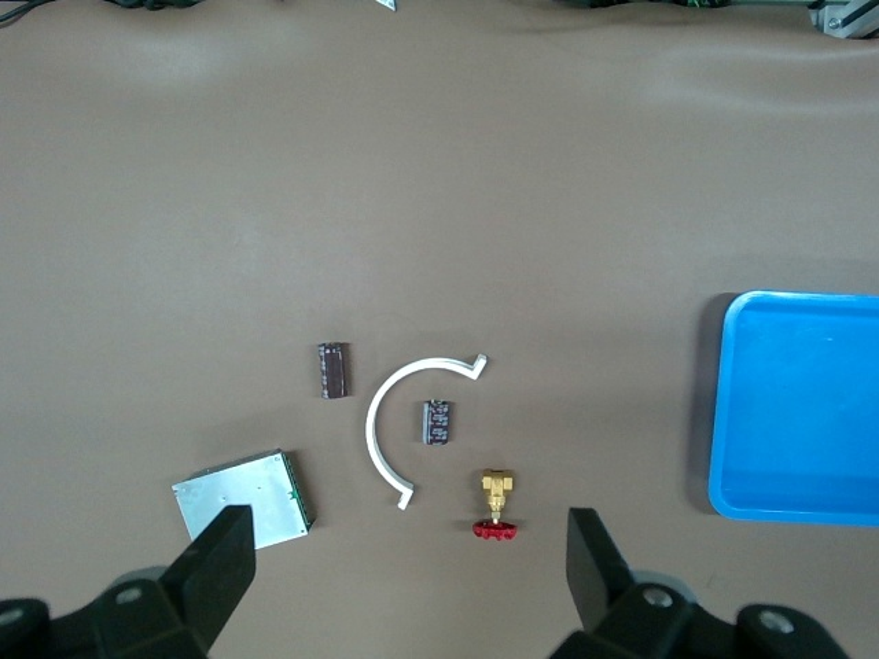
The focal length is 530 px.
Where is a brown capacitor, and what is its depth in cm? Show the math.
Location: (333, 370)
Edges: (332, 342), (336, 397)
Size in pixels = sqrt((336 - 332)^2 + (397 - 342)^2) = 55 px
Real size: about 6.2 cm
Depth = focal length * real size / size in pixels = 530 * 6.2 / 55 = 59.7 cm
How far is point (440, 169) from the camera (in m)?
0.607
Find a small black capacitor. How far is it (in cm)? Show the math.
Location: (437, 420)
Edges: (436, 400), (436, 444)
Size in pixels = 444 - 400 = 44 px
Real size: about 5.0 cm
Depth = focal length * real size / size in pixels = 530 * 5.0 / 44 = 60.2 cm
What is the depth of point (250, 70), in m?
0.598
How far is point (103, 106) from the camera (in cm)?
60.0
